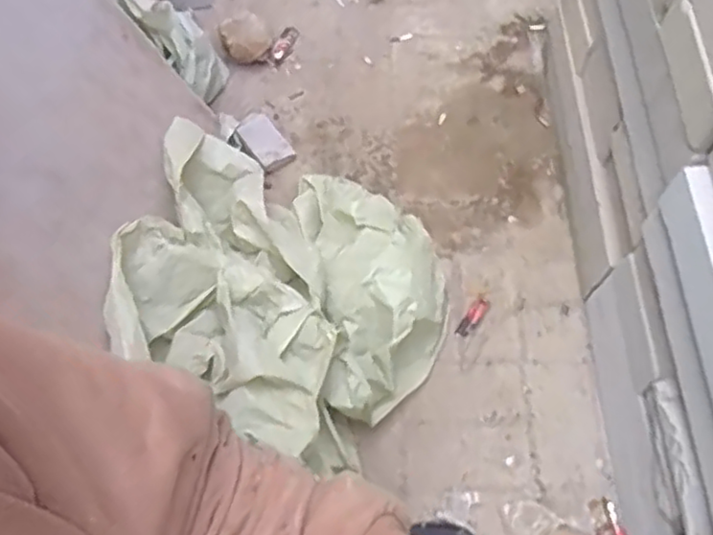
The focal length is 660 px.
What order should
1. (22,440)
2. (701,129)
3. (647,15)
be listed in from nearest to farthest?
(22,440) → (701,129) → (647,15)

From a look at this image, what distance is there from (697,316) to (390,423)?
496mm

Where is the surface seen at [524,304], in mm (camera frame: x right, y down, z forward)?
(294, 64, 1160)

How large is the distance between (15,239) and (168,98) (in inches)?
17.70

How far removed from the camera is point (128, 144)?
3.490ft

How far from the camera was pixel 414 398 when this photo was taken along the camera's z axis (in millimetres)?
1087

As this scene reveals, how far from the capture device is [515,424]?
1074 mm

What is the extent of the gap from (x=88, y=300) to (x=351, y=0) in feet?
3.051

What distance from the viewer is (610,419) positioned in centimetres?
107.7

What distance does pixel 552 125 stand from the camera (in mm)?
1297

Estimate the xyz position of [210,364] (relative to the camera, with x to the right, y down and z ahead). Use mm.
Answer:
(-198, 132, 900)

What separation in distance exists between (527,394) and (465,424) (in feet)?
0.390

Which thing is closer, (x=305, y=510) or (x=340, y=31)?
(x=305, y=510)

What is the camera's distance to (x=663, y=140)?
0.855 meters

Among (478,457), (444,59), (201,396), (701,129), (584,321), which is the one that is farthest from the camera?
(444,59)

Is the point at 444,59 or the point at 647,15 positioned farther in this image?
the point at 444,59

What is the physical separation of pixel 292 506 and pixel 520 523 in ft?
2.492

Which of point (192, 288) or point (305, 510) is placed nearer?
point (305, 510)

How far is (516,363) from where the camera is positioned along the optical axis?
1121mm

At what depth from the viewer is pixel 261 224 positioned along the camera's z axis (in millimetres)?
1000

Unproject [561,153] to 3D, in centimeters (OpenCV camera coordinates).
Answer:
(38.8, -21.5, 125.9)

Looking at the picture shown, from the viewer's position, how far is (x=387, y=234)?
108.7 centimetres

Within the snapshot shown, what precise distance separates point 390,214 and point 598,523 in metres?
0.575
